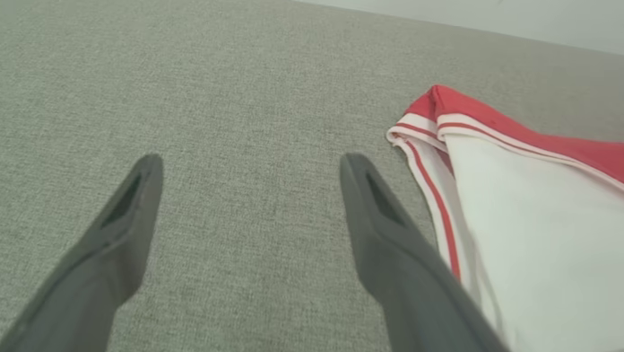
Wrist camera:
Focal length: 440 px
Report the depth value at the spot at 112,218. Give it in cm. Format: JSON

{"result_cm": 8.3}

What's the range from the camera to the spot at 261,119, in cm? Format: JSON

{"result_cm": 26.1}

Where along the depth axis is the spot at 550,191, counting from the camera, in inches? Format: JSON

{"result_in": 9.4}

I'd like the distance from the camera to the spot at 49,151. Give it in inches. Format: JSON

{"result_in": 8.5}

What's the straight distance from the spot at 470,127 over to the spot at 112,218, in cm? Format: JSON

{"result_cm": 21.7}

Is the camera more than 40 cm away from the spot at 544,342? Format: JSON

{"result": false}

